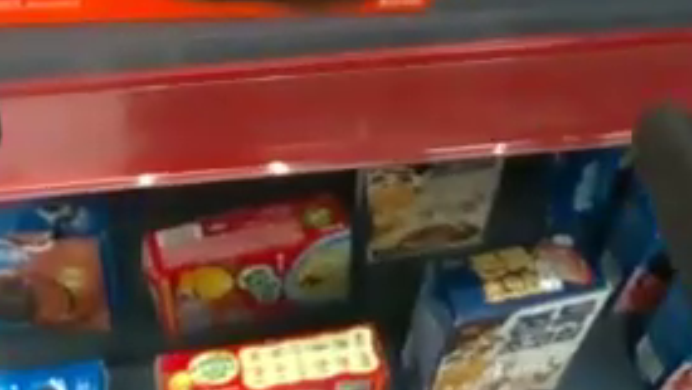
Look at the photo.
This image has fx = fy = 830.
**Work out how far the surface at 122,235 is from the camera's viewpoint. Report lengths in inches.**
22.5

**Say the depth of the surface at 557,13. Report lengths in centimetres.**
26.0

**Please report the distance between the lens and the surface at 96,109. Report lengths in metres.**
0.231

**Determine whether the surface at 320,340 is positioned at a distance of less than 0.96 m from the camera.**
yep

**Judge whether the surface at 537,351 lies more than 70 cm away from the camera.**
nope

